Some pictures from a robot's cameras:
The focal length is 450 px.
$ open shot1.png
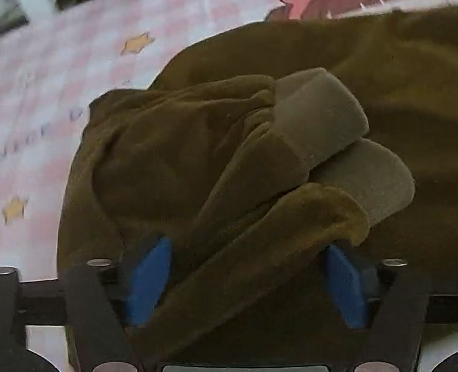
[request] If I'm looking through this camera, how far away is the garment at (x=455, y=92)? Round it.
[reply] 0.24 meters
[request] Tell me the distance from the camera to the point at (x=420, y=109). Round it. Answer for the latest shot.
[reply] 0.24 meters
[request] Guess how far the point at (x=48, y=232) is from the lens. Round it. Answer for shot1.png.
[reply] 0.30 meters
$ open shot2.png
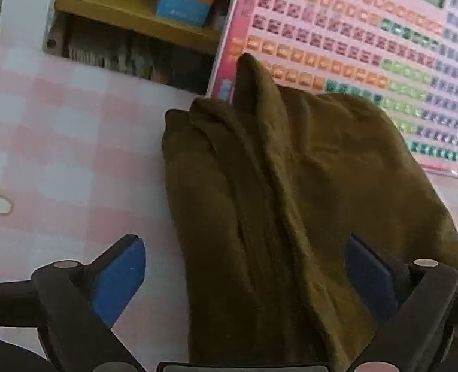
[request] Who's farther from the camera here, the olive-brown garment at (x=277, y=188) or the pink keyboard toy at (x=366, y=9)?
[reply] The pink keyboard toy
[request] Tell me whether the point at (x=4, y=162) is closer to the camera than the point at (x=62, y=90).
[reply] Yep
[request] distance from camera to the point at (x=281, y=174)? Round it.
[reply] 0.21 meters
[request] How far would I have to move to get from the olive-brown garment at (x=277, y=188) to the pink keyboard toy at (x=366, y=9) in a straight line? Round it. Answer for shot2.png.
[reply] 0.21 meters
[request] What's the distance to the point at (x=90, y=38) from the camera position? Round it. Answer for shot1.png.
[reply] 0.46 meters
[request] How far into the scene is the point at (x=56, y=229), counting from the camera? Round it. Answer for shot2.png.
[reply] 0.22 meters
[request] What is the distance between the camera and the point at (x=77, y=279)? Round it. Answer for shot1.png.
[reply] 0.10 meters
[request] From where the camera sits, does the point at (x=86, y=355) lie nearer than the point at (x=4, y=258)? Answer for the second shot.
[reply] Yep
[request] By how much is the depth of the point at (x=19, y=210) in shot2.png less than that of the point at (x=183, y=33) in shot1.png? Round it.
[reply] 0.19 meters
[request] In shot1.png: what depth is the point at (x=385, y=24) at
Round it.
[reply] 0.29 meters
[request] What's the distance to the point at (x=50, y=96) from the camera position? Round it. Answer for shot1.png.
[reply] 0.41 meters
